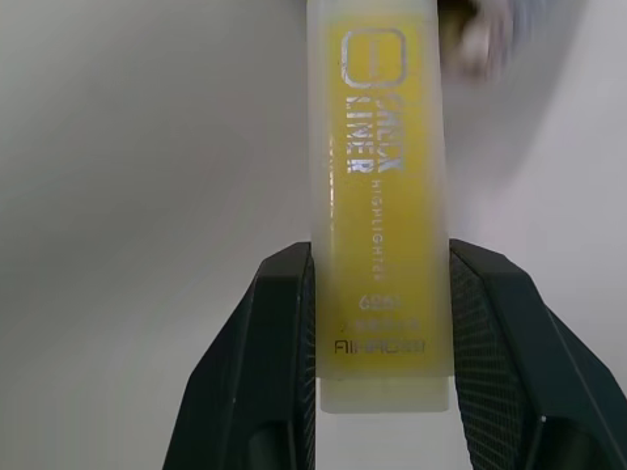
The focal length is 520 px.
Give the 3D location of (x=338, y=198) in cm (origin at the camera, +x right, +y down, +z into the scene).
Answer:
(0.4, -0.6, 8.9)

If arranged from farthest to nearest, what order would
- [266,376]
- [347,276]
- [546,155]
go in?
[546,155], [347,276], [266,376]

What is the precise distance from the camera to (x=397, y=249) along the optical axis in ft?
0.29

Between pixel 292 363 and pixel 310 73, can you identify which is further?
pixel 310 73

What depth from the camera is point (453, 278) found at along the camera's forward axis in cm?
8.6

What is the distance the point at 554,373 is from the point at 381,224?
37mm

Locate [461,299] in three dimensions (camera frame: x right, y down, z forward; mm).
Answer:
(24, 10, 82)

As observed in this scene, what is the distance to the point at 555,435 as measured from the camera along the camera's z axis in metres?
0.06

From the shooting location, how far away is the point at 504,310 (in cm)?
6.8

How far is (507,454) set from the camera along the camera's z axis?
64mm

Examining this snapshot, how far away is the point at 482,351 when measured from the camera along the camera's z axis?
0.234 ft

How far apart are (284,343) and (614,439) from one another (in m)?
0.04

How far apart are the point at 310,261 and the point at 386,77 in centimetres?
3.5

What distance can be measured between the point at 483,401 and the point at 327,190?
1.63 inches

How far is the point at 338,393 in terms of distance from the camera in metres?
0.09

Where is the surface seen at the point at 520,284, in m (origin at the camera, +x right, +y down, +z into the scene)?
(0.029, 0.007, 0.072)

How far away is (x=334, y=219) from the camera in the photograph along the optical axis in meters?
0.09

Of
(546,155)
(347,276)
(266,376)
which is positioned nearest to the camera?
(266,376)

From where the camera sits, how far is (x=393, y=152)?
0.293 ft

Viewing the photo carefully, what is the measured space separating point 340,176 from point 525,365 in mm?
43

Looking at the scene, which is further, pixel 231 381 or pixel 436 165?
pixel 436 165

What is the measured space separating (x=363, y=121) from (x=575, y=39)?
5.37 inches

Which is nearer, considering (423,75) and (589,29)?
(423,75)
